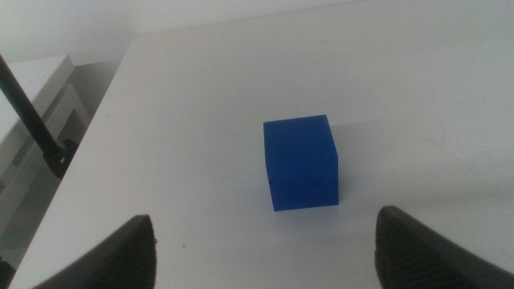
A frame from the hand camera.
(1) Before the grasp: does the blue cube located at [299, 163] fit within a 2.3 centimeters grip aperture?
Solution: No
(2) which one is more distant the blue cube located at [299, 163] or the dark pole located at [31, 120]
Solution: The dark pole
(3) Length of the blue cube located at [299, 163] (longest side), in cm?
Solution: 6.4 centimeters
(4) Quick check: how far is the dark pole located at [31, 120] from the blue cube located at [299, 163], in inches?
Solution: 13.7 inches
